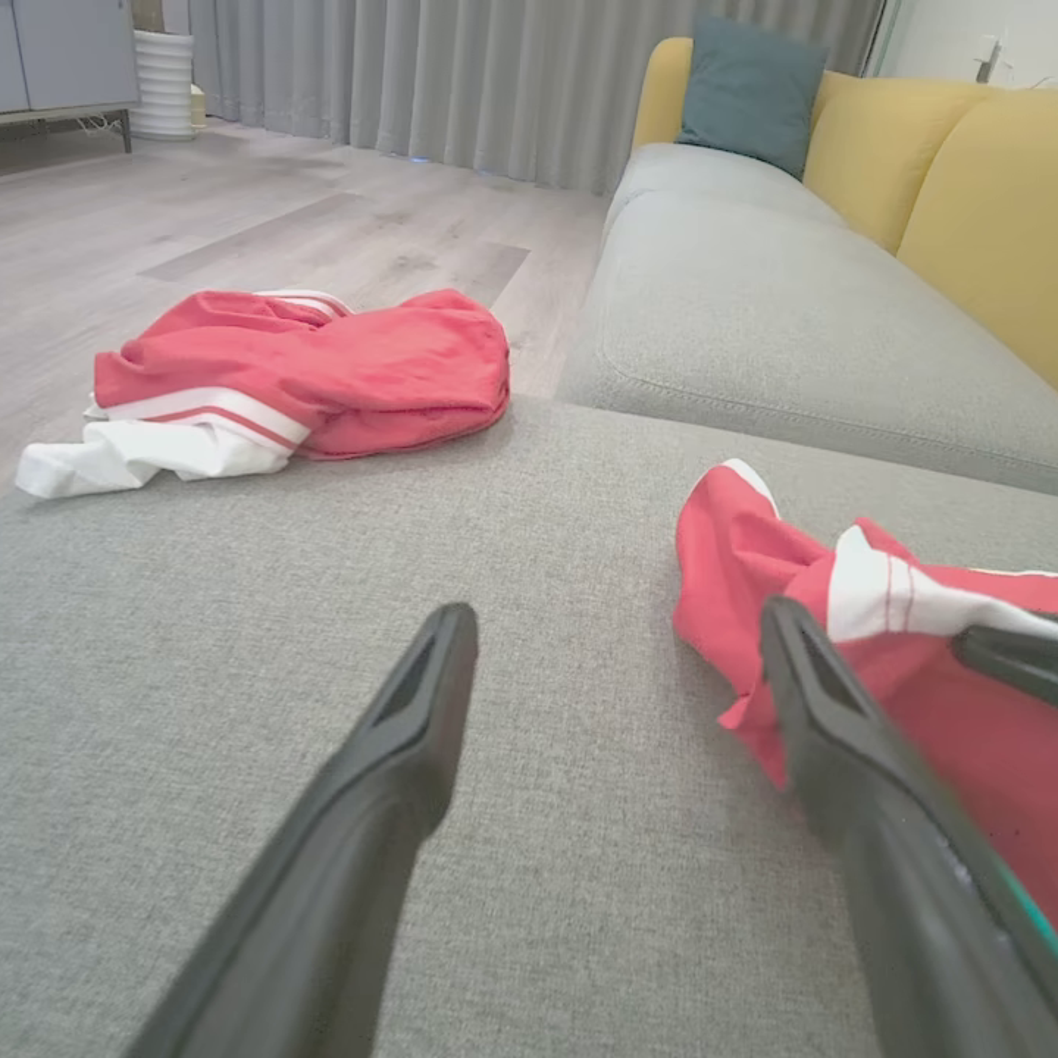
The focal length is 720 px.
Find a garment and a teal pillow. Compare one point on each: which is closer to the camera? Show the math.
Garment: at (265, 376), depth ≈ 32.0 cm
Teal pillow: at (754, 83), depth ≈ 239.5 cm
Depths: 32.0 < 239.5
Closer to the camera: garment
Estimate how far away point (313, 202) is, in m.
2.325
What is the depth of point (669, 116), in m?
2.495
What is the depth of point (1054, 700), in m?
0.159
